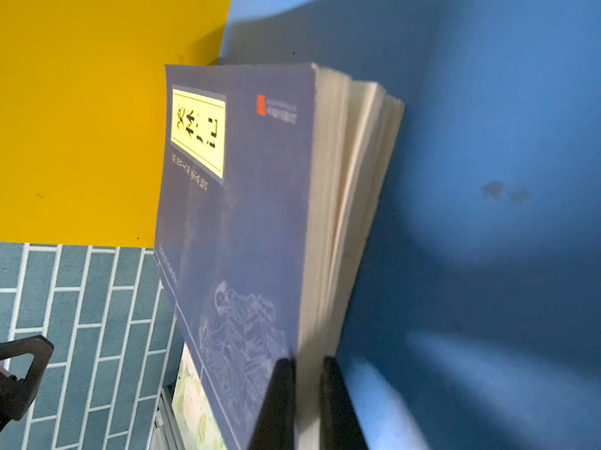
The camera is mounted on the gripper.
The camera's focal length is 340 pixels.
If the yellow label at pixel (198, 122) were put where the top book at pixel (282, 137) is and the top book at pixel (282, 137) where the yellow label at pixel (198, 122) is, would the top book at pixel (282, 137) be moving away from the camera? Answer: yes
Suppose a cable pulls the top book at pixel (282, 137) and the yellow label at pixel (198, 122) toward the lens at the same speed. Does the yellow label at pixel (198, 122) arrive first? Answer: no
